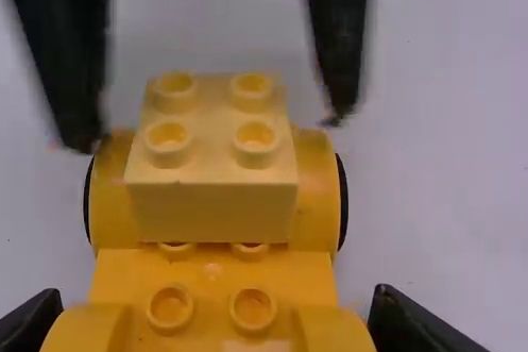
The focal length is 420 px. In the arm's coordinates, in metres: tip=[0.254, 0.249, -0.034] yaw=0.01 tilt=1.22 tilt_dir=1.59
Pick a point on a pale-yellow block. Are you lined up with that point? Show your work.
Pale-yellow block: pixel (211, 173)
Going straight down, the gripper lands at: (217, 311)
Gap right in the picture ≈ 0.000 m
Gap up in the picture ≈ 0.011 m
Picture right, in the arm's axes = (cos(yaw), sin(yaw)) = (cos(0.01), sin(0.01)) = (1.000, 0.010)
Picture up, in the arm's axes = (-sin(yaw), cos(yaw)) = (-0.010, 1.000)
Move = gap right * picture right + gap up * picture up = 0.000 * (1.000, 0.010) + 0.011 * (-0.010, 1.000) = (0.000, 0.011) m
Target = tip + move = (0.254, 0.249) + (0.000, 0.011) = (0.254, 0.260) m
Distance to move = sqrt(0.000^2 + 0.011^2) = 0.011 m
Lined up (within 0.02 m)? 0.011 < 0.02, so yes
